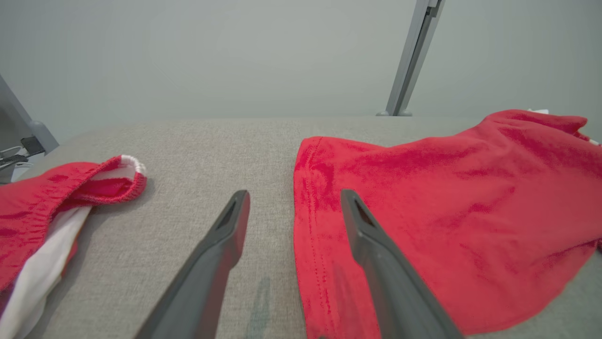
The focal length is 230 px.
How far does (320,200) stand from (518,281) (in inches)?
5.76

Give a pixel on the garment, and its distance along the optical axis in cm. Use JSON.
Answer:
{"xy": [447, 202], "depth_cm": 18.9}

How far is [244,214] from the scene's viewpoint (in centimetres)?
9.3

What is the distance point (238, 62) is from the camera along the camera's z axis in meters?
0.512

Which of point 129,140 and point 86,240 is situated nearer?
point 86,240

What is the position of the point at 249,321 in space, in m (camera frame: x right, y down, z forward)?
(-0.030, 0.096, 0.138)

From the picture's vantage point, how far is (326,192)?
19.7 cm

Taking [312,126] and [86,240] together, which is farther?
[312,126]

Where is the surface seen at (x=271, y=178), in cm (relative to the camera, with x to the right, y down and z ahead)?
(-2.8, 1.6, 23.3)

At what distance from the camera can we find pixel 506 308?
0.446 feet

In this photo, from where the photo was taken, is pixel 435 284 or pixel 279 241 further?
pixel 279 241

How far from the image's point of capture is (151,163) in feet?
0.831

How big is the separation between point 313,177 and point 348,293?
9.7cm

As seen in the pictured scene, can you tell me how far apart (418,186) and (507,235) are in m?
0.073

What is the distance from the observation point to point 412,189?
0.653 ft

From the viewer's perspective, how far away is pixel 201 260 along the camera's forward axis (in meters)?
0.069

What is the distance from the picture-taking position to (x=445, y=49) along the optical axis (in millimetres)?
533

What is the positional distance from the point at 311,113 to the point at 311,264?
500 mm
